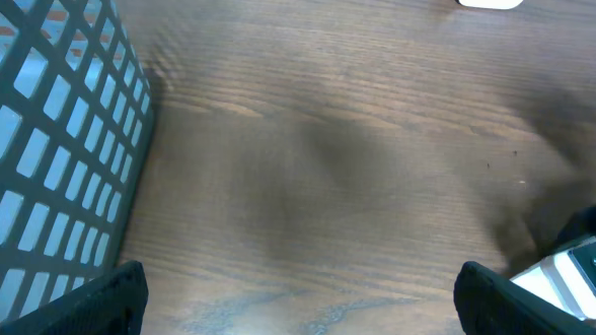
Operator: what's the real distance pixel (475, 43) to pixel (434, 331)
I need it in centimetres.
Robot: About 35.3 cm, straight-line.
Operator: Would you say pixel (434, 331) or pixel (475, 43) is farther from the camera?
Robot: pixel (475, 43)
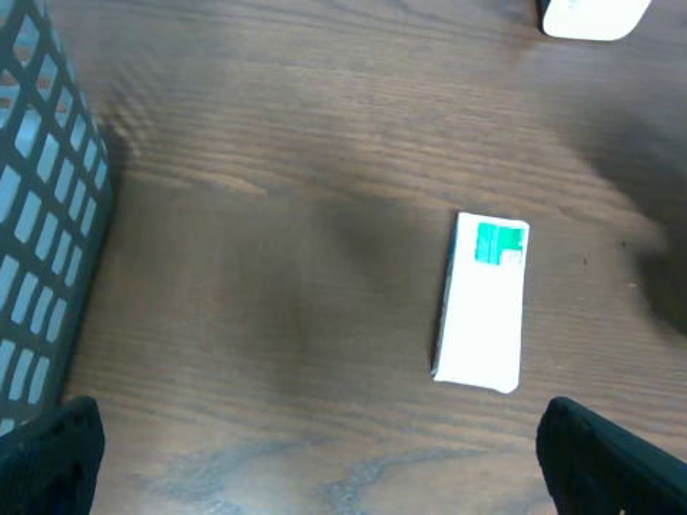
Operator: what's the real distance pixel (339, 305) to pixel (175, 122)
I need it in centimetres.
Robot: About 21.5 cm, straight-line.
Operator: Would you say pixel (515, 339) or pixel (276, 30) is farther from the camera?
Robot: pixel (276, 30)
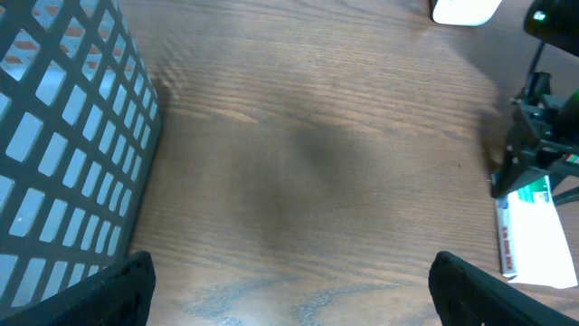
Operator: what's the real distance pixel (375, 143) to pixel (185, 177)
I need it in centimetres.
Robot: About 23.5 cm, straight-line.
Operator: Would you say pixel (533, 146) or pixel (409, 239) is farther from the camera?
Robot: pixel (409, 239)
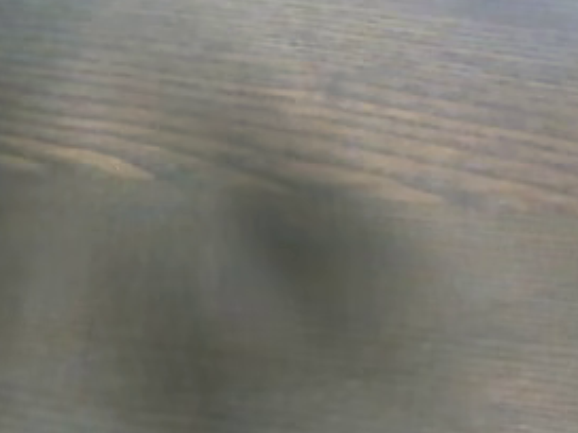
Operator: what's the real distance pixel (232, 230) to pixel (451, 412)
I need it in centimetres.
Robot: About 14.2 cm, straight-line.
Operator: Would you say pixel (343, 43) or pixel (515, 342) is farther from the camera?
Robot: pixel (343, 43)
